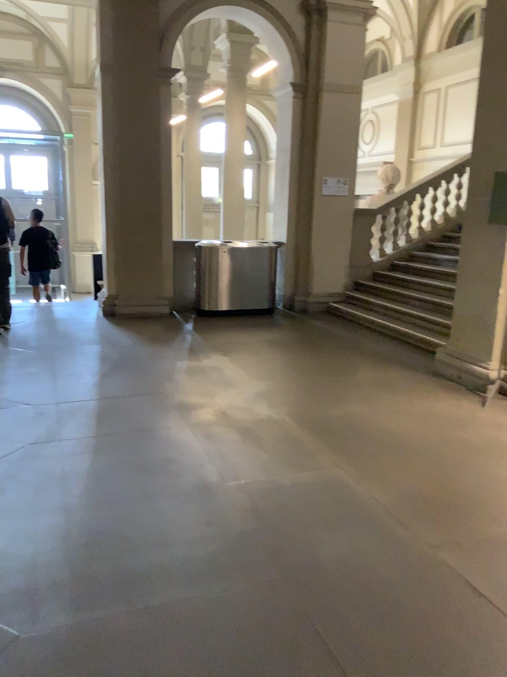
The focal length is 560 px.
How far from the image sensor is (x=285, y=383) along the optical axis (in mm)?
4859

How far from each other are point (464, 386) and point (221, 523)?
2969 millimetres

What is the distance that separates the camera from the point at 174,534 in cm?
261

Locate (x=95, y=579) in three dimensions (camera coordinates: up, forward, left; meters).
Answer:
(-1.01, 2.28, 0.64)

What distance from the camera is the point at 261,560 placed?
243 centimetres

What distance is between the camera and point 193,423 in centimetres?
395

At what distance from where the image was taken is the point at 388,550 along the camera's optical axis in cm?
254

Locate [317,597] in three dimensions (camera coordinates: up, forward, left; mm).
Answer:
(-1052, 2215, -255)

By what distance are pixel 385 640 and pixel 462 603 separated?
1.33 feet

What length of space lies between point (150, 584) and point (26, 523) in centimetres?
77

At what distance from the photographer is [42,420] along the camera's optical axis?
389 centimetres

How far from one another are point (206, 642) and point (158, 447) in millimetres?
1677

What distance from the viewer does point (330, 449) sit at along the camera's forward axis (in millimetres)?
3574

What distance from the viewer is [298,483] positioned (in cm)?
312

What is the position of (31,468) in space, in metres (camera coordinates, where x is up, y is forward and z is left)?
(-0.78, 3.19, 1.26)

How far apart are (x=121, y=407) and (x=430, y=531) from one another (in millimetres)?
2411

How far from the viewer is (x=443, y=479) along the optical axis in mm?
3236
